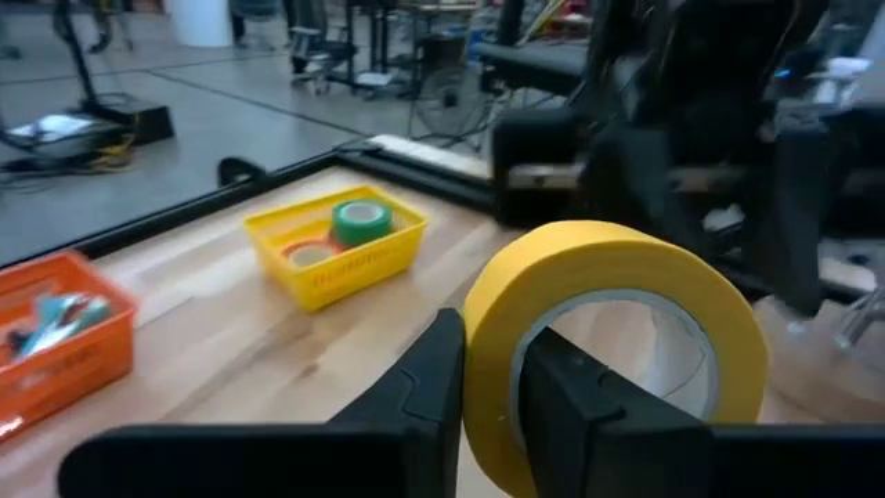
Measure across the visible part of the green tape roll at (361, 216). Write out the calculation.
Real span ≈ 5.9 cm
Edge pixels: (333, 227), (391, 217)
Span in the image = √((391 - 333)² + (227 - 217)²) = 59 px
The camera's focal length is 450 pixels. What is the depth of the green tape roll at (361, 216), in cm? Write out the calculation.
Depth = focal length × real span / span in the image = 450 × 5.9 / 59 = 45.0 cm
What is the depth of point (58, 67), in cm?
372.7
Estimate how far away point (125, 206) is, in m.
2.217
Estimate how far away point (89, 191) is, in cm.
230.2
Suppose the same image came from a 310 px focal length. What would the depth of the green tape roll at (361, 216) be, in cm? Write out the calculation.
Depth = focal length × real span / span in the image = 310 × 5.9 / 59 = 31.0 cm
